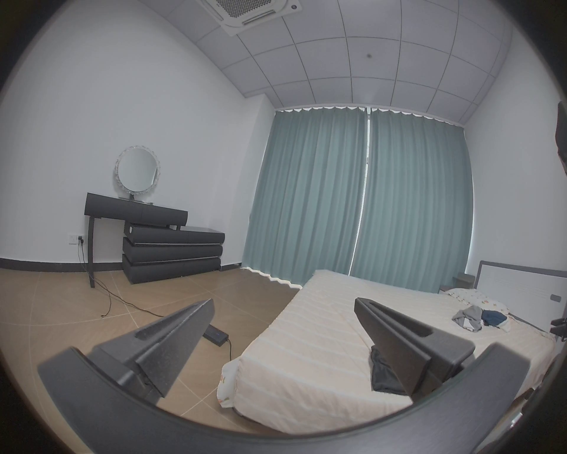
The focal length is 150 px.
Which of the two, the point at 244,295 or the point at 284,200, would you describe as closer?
the point at 244,295

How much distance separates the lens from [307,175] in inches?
85.88

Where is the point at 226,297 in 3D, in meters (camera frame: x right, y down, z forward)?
(-0.571, 0.714, 1.415)

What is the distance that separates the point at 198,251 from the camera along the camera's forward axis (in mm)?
1721

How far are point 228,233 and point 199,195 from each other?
2.178ft

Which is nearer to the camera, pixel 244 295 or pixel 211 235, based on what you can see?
pixel 244 295

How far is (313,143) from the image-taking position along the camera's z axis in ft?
7.111

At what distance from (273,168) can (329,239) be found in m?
1.434

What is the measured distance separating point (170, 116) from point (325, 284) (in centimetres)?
236.8

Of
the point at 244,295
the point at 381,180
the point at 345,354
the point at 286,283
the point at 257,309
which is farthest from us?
the point at 286,283

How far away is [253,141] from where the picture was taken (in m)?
2.176

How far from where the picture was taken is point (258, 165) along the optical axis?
243.1 cm

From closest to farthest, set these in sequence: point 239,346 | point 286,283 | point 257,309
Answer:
point 239,346 → point 257,309 → point 286,283

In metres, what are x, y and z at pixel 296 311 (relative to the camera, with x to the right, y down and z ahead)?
(0.068, 0.398, 0.668)

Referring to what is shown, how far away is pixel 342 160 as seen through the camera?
6.470ft

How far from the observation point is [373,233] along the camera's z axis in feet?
5.768

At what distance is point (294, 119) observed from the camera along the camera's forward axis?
7.641 ft

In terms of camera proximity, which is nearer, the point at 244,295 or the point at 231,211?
the point at 244,295

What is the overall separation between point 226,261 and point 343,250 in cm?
167.4

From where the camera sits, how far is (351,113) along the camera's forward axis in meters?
1.933

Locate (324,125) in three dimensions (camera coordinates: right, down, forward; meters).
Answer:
(0.665, -1.619, 2.111)

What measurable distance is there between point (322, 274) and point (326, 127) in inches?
84.99

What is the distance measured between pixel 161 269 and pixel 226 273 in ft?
3.046
